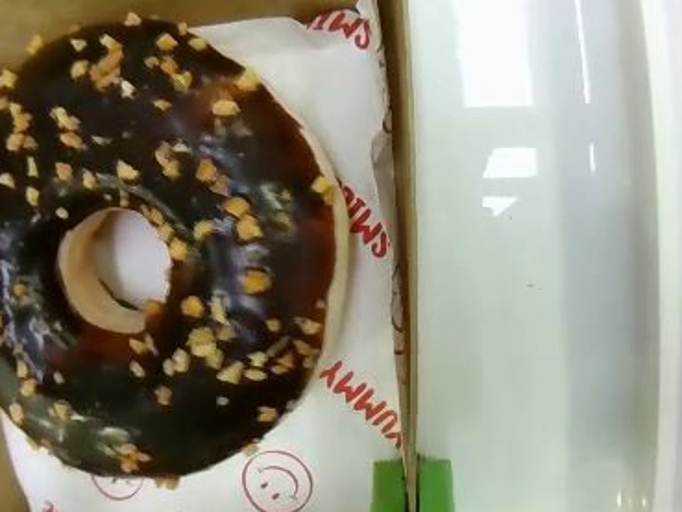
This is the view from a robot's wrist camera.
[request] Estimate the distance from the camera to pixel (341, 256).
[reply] 0.124 metres
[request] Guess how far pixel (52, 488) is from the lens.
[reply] 0.168 metres
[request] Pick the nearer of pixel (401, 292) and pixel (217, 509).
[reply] pixel (401, 292)
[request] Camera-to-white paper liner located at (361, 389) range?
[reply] 0.150 metres
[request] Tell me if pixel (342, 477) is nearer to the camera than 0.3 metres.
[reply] yes
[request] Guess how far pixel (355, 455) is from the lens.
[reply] 0.153 metres
